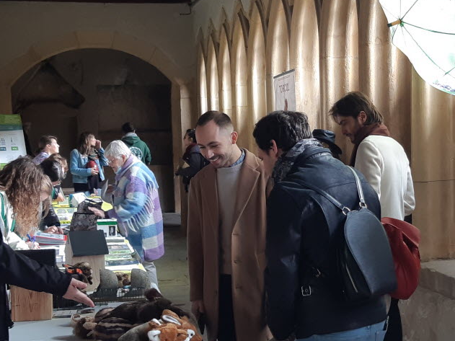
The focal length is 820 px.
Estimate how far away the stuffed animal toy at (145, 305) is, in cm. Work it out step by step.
Edges: (94, 321), (176, 305)
Real size ≈ 28.6 cm
Size in pixels = sqrt((176 - 94)^2 + (321 - 305)^2) = 84 px
Depth = focal length * real size / size in pixels = 820 * 28.6 / 84 = 279.2 cm
